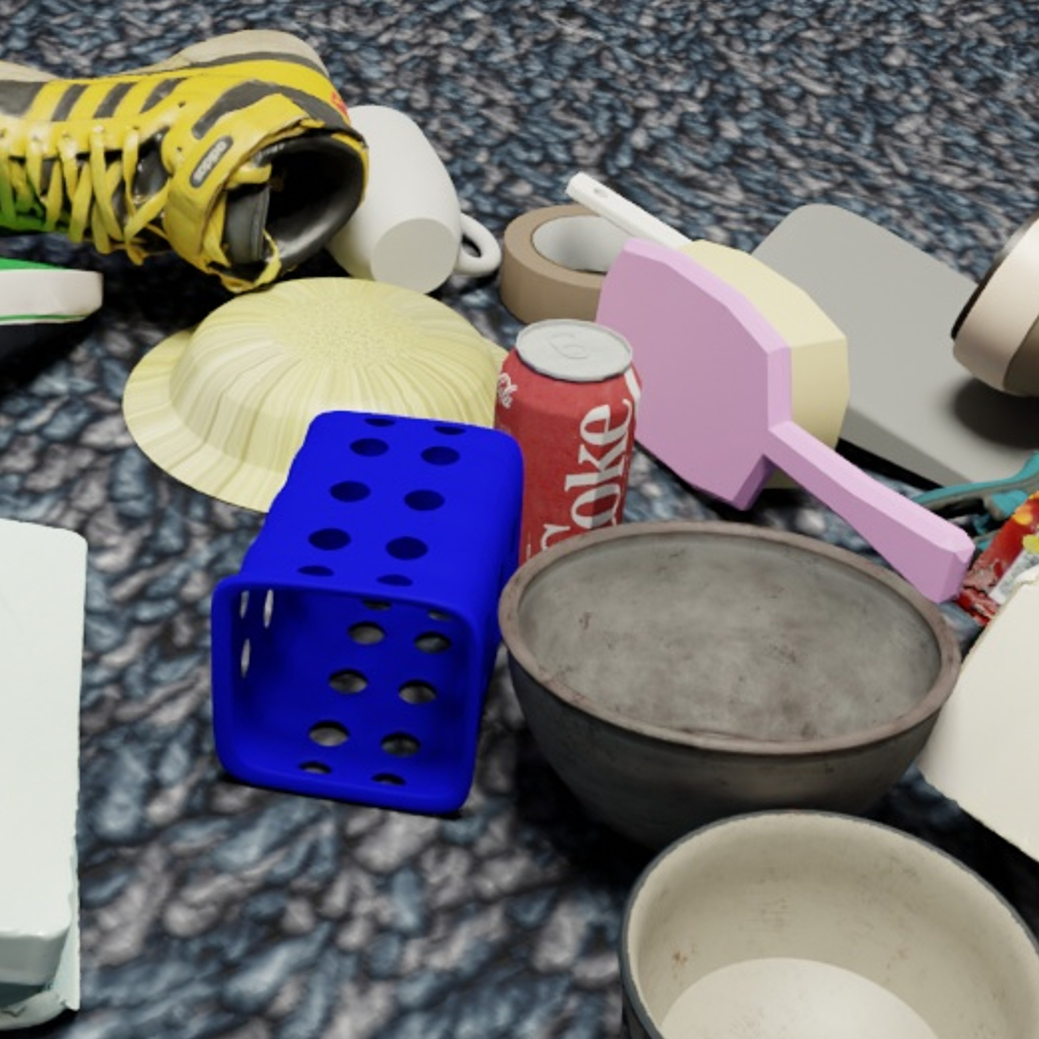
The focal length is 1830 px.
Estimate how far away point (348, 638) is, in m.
0.576
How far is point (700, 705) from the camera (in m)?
0.556
